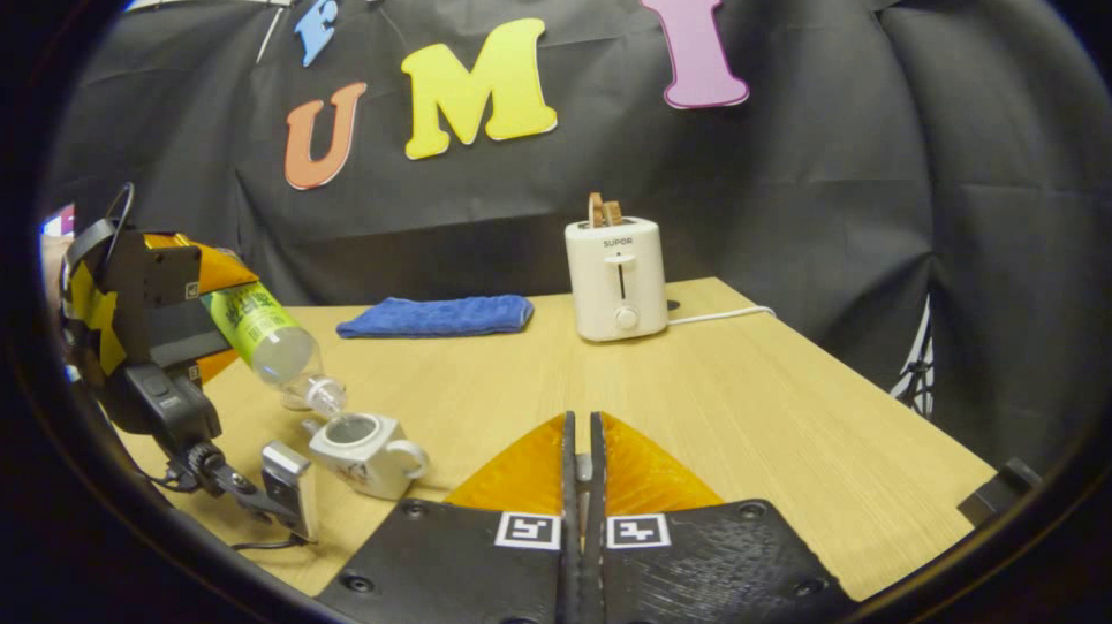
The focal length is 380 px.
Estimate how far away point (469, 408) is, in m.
0.362
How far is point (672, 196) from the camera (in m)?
0.697
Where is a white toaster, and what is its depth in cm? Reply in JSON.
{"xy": [618, 288], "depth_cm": 49.2}
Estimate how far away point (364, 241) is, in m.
0.853
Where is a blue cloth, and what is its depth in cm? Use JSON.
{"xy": [479, 314], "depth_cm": 64.0}
